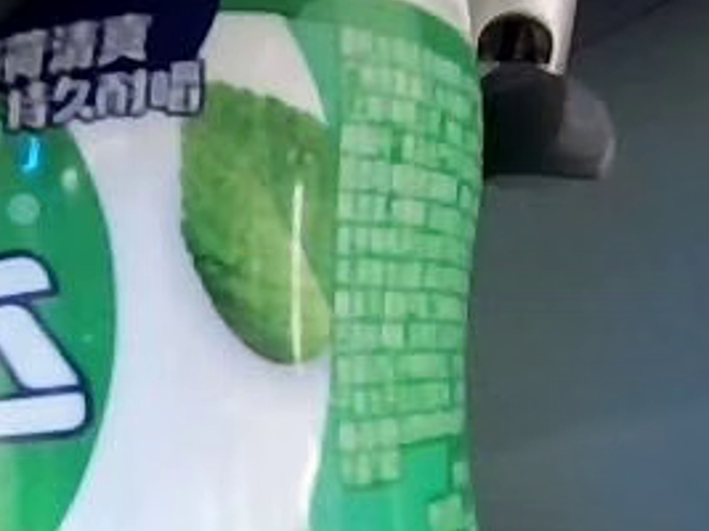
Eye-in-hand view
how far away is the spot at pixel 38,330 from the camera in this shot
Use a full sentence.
The photo places the spot at pixel 38,330 at a depth of 7cm.
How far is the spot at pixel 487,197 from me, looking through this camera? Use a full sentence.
From where the picture was taken, the spot at pixel 487,197 is about 41cm away.
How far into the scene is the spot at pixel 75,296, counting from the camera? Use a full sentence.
Looking through the camera, the spot at pixel 75,296 is about 7cm away.
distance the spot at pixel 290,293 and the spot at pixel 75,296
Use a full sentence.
The distance of the spot at pixel 290,293 from the spot at pixel 75,296 is about 2cm.
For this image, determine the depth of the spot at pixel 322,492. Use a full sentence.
In camera coordinates, the spot at pixel 322,492 has a depth of 7cm.
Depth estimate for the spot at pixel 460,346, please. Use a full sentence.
The estimated depth of the spot at pixel 460,346 from the camera is 9cm.
